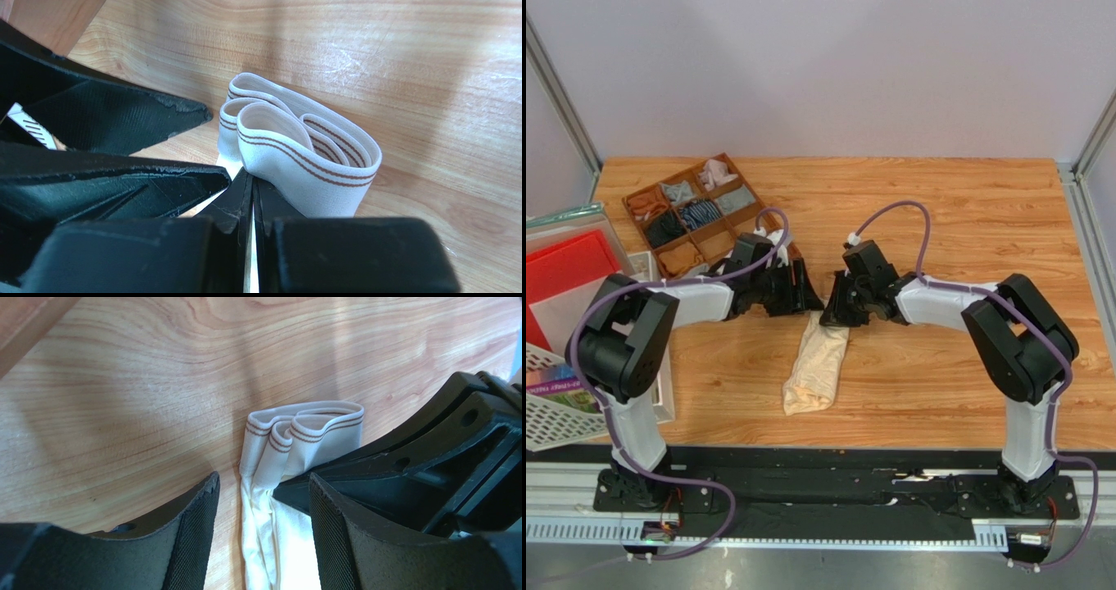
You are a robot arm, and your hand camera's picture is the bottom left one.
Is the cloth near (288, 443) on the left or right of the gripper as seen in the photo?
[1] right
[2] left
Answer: 1
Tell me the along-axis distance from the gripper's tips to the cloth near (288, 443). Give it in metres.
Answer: 0.012 metres.
